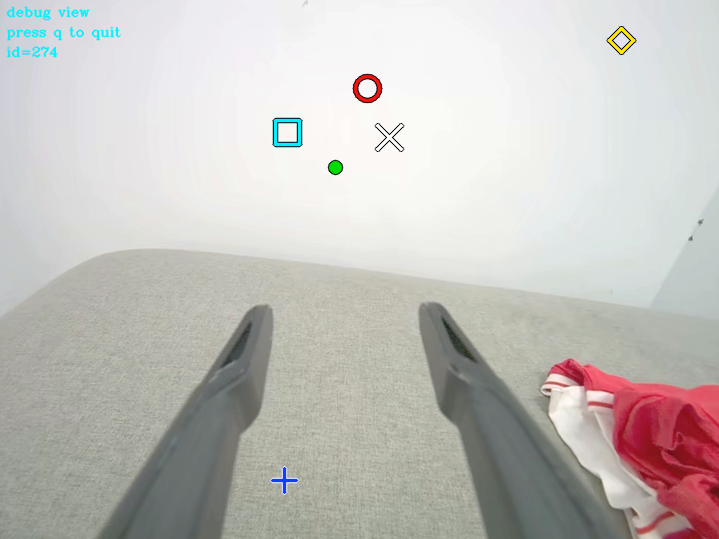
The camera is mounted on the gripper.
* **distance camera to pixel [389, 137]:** 0.607 m
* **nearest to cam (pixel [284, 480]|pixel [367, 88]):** pixel [284, 480]
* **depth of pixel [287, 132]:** 0.590 m
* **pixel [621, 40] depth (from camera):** 0.561 m
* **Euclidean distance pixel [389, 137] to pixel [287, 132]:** 0.169 m
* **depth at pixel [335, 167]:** 0.623 m
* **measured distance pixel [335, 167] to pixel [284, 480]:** 0.499 m
